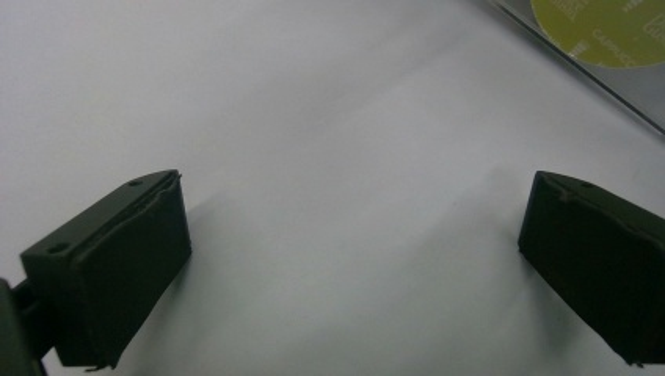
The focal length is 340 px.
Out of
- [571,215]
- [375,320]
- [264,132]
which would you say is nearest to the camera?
[571,215]

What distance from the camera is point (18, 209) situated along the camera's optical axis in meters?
0.10

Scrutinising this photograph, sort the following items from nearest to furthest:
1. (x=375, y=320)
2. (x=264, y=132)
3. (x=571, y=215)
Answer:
(x=571, y=215), (x=375, y=320), (x=264, y=132)

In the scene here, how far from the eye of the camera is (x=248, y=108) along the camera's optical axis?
0.12 m

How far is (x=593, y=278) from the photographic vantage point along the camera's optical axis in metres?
0.06

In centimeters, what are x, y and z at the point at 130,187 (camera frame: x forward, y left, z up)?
(7.5, 4.5, 0.0)

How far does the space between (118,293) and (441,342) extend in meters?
0.08

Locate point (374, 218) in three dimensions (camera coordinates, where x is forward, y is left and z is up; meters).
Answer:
(0.103, -0.012, -0.009)

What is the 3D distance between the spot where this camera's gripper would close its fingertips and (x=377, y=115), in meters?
0.03

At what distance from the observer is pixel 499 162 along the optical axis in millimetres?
110

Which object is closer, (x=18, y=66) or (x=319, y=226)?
(x=319, y=226)

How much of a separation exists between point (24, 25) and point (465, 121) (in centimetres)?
17.0

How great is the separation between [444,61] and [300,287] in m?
0.09

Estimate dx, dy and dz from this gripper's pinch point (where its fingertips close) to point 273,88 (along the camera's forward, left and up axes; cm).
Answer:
(0.7, 3.0, 4.3)

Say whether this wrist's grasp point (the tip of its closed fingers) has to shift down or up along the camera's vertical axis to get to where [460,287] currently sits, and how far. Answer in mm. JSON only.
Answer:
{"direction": "down", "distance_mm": 21}

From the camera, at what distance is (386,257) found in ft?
0.32

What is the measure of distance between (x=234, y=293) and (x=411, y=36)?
0.360 ft

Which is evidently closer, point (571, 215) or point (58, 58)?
point (571, 215)

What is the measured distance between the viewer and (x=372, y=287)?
0.314 feet

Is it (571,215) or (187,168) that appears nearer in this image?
(571,215)

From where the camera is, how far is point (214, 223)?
0.10 m

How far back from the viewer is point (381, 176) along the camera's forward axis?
108mm

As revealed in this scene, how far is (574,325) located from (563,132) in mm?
64

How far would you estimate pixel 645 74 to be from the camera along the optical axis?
0.12m

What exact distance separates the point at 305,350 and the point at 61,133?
107mm

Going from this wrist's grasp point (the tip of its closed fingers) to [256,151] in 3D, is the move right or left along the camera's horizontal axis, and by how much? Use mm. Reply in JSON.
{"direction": "left", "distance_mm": 35}

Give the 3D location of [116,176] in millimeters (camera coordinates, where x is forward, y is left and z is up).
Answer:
(109, 70, 4)
